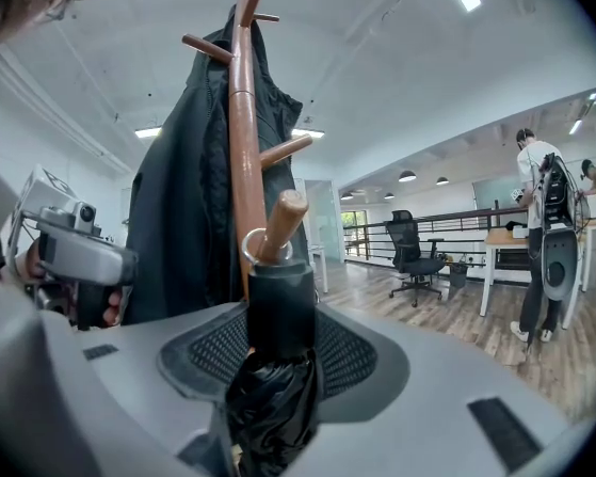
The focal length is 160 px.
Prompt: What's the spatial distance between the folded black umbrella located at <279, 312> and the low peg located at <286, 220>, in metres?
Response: I get 0.053 m.

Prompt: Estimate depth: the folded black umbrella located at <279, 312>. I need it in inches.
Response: 3.4 in or so.

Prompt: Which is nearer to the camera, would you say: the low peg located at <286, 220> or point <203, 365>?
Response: Point <203, 365> is closer to the camera.

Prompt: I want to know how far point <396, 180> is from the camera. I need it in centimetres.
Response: Somewhere near 410.5 cm.

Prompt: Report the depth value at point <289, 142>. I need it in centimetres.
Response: Looks like 18.1 cm.

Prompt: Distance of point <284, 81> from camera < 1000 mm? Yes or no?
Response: No

